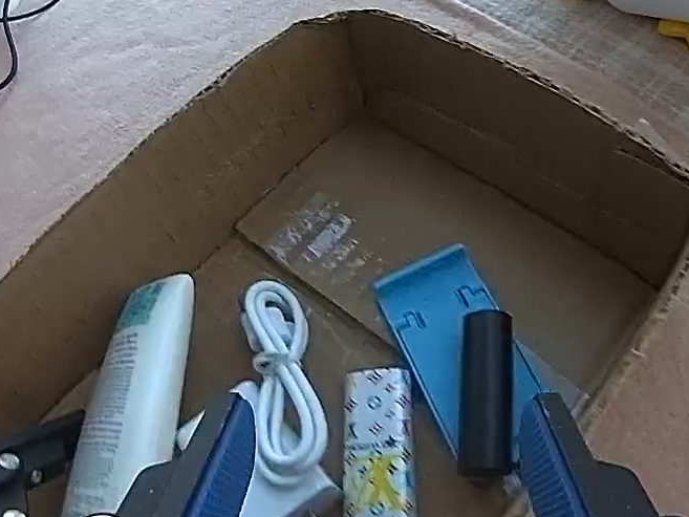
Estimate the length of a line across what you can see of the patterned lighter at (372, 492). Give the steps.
Physical size ≈ 2.3 cm
Opposite edges: (342, 493), (416, 491)
Size in the image = √((416 - 342)² + (493 - 491)²) = 74 px
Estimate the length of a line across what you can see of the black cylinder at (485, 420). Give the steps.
Physical size ≈ 5.5 cm
Opposite edges: (484, 482), (487, 308)
Size in the image = √((487 - 484)² + (482 - 308)²) = 174 px
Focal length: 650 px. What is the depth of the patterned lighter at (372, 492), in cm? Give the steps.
Distance = focal length · physical size / size in the image = 650 · 2.3 / 74 = 20.2 cm
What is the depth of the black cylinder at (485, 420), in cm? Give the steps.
Distance = focal length · physical size / size in the image = 650 · 5.5 / 174 = 20.5 cm
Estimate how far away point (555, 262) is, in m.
0.234
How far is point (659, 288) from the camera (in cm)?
22.0
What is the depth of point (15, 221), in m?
0.297
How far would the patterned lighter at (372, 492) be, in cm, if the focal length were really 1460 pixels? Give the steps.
Distance = focal length · physical size / size in the image = 1460 · 2.3 / 74 = 45.4 cm
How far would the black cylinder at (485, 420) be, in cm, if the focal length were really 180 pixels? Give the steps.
Distance = focal length · physical size / size in the image = 180 · 5.5 / 174 = 5.7 cm
